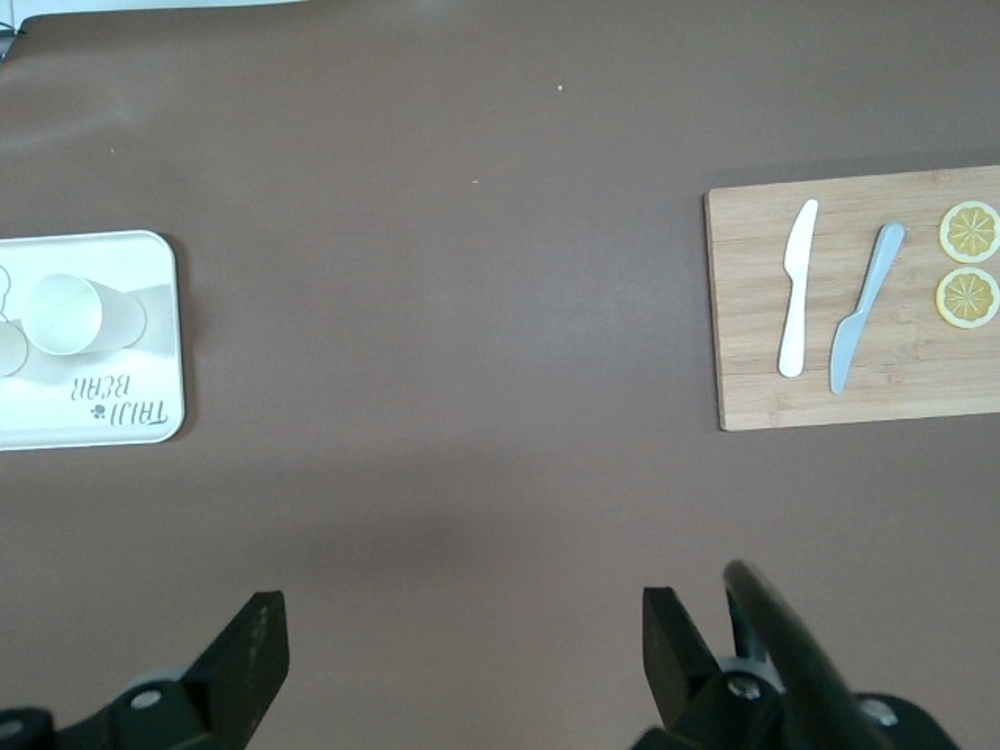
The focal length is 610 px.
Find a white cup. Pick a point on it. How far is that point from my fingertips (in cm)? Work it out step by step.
Where the fingertips would meet: at (464, 597), depth ~ 16.4 cm
White cup: at (74, 316), depth ~ 57.0 cm
Ahead = object depth - fingertip depth = 57.0 - 16.4 = 40.6 cm
Right of the fingertips ~ -39.8 cm
Down from the fingertips ~ -11.8 cm
Straight-line distance = sqrt(ahead**2 + right**2 + down**2) = sqrt(40.6**2 + (-39.8)**2 + (-11.8)**2) = 58.1 cm
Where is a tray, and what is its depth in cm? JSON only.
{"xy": [119, 397], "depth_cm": 63.3}
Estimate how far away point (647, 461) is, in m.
0.615
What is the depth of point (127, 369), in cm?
63.2
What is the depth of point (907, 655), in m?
0.609
